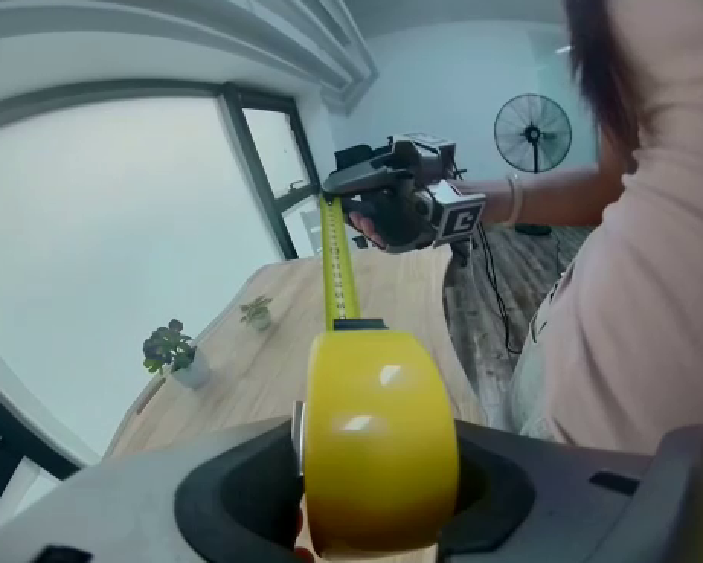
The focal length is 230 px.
Estimate the camera's range to the surface at (325, 501). Roughly is fine. Tell me briefly.
Answer: I'd say 0.05 metres.
Guess how far the surface at (409, 235) is from the lens. Roughly is fine. Tell me briefly.
Answer: It's about 0.28 metres away.
Is the separation between the surface at (316, 107) and the camera under 0.87 metres?
Answer: No
How far is the surface at (412, 110) away from the surface at (325, 501)? Roughly is fine. Tell me briefly.
Answer: Straight line: 3.19 metres.
checking depth order, the surface at (229, 261) or the surface at (439, 348) nearer the camera? Tell me briefly.
Answer: Pretty sure it's the surface at (439, 348).
If I drew a straight line from the surface at (316, 107) to the surface at (229, 261), how long would it be? Roughly is fine. Tell me briefly.
Answer: It's about 1.66 metres.
am i right that the surface at (412, 110) is further from camera than the surface at (223, 246)
Answer: Yes
